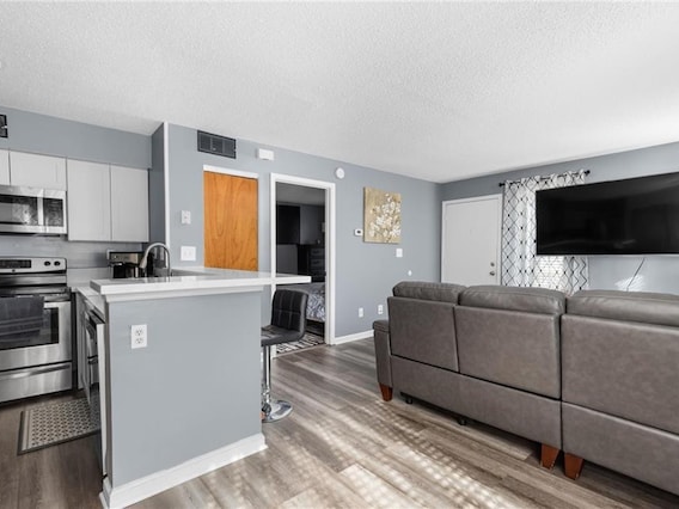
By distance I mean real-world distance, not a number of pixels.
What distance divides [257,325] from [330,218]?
2.57 meters

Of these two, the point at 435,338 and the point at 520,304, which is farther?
the point at 435,338

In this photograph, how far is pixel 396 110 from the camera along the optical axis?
2931mm

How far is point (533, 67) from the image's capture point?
2.26m

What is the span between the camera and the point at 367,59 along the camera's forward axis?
213cm

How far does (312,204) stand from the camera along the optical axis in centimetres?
852

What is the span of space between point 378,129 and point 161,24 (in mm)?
2047

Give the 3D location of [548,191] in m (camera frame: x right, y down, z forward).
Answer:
(2.74, -0.82, 4.58)

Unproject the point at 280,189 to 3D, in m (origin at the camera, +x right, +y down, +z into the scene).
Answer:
(-1.10, -1.20, 6.39)

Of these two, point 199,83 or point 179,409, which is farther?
point 199,83

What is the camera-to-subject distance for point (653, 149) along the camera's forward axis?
13.2 feet

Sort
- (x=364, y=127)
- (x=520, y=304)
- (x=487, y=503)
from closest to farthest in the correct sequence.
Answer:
(x=487, y=503)
(x=520, y=304)
(x=364, y=127)

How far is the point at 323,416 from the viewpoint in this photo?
8.35ft

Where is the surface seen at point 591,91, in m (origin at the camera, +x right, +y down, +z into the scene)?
(1.88, -1.22, 2.61)

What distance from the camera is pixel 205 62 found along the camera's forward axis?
2180 mm

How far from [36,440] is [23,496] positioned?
63 cm

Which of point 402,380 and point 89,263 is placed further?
point 89,263

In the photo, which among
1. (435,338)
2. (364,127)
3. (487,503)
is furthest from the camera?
(364,127)

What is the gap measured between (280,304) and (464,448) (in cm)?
160

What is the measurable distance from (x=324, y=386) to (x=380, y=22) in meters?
2.75

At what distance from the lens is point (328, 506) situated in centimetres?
163

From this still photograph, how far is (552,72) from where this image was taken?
232 cm

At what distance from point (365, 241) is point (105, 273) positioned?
10.2ft
